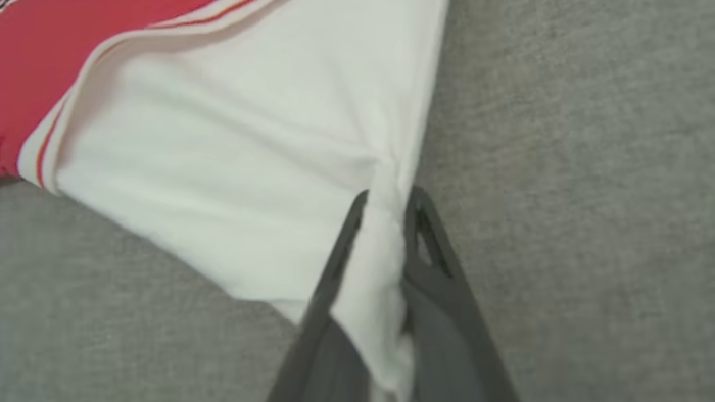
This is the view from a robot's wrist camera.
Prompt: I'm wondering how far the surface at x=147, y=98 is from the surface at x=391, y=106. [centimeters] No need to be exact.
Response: Around 8 cm.

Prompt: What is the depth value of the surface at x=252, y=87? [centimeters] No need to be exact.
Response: 14 cm from the camera.

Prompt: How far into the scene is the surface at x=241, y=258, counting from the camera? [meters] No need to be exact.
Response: Roughly 0.13 m from the viewpoint.

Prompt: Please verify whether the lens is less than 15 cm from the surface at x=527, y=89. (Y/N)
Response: Y

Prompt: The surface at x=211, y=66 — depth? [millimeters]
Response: Depth: 144 mm.

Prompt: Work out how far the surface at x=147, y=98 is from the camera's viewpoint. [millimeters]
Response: Estimated at 147 mm.

